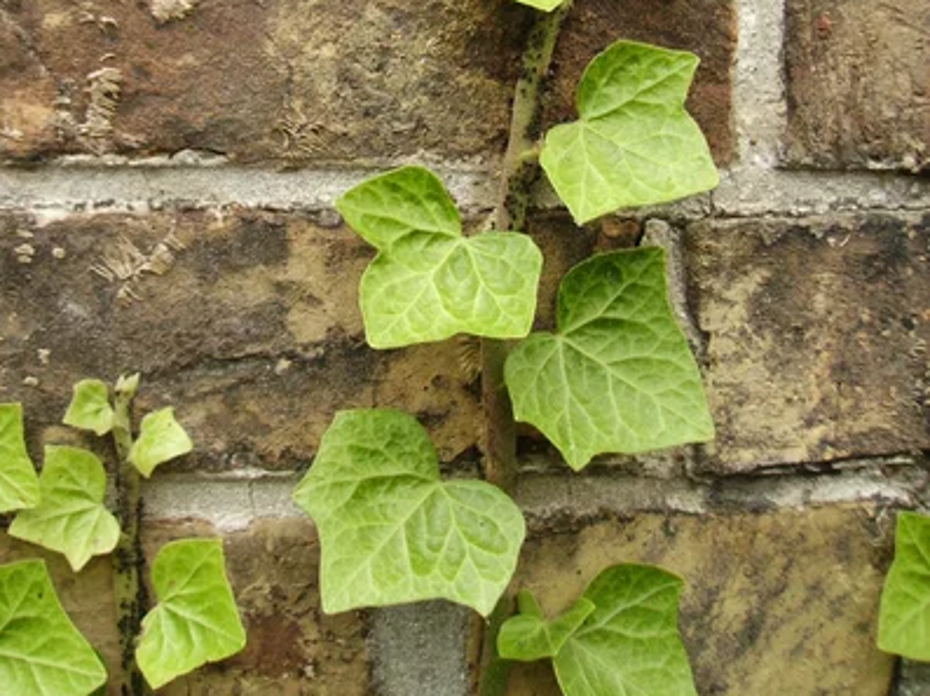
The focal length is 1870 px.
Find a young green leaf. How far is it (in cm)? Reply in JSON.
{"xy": [404, 519], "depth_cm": 53.5}
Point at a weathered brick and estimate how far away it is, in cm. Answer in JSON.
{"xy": [270, 33], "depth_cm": 55.3}
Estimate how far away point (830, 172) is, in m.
0.569
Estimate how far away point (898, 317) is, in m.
0.573
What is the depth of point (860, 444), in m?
0.574
